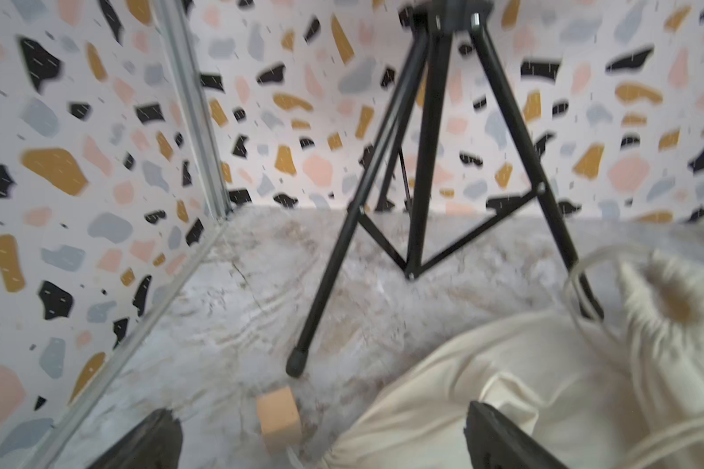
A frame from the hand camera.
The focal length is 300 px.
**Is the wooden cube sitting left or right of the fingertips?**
Left

